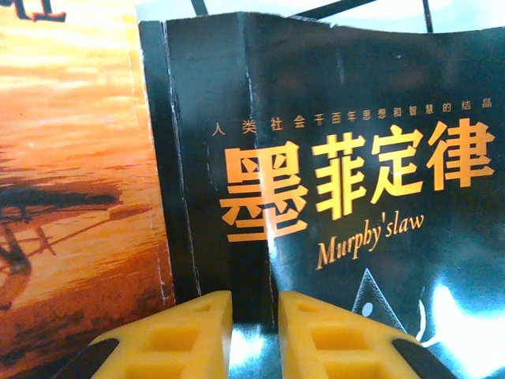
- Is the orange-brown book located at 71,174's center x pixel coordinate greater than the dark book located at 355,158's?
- No.
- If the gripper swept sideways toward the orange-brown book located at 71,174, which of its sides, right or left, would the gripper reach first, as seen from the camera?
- Right.
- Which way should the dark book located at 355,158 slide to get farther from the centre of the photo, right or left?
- Right.
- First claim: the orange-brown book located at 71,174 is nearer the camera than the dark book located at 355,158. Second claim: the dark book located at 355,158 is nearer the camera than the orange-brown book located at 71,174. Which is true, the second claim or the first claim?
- The first claim.
